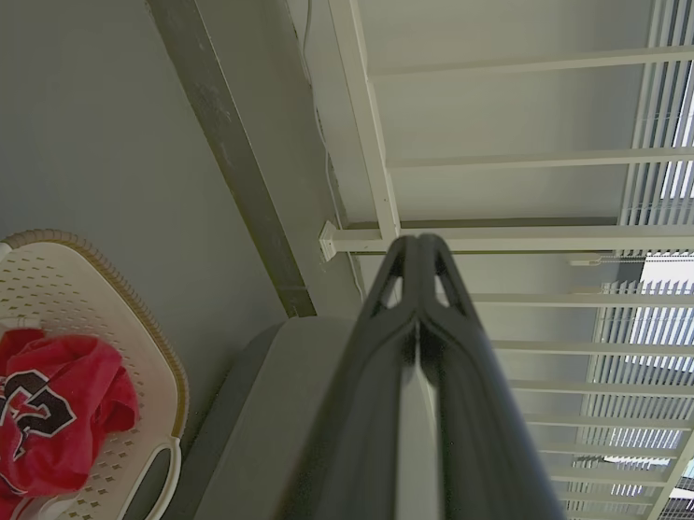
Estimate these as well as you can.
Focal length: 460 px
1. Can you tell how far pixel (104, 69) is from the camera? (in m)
roughly 0.583m
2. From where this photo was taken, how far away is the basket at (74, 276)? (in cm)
roughly 43.2cm
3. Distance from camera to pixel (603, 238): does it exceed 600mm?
yes
